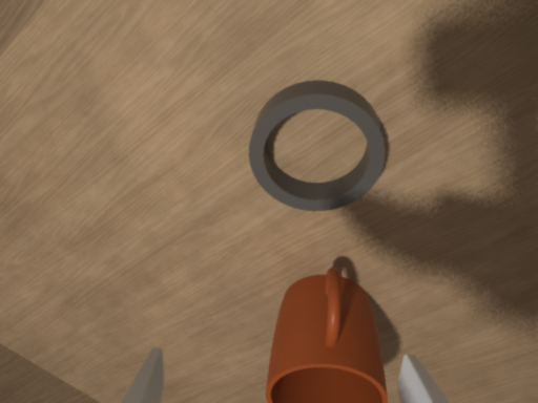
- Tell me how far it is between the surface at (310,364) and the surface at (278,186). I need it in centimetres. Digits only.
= 13.9
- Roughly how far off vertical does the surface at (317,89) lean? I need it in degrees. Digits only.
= 1
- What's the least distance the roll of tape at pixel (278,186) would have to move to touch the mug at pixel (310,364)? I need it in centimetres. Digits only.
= 5.3
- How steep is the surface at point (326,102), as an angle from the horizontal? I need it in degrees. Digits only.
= 0
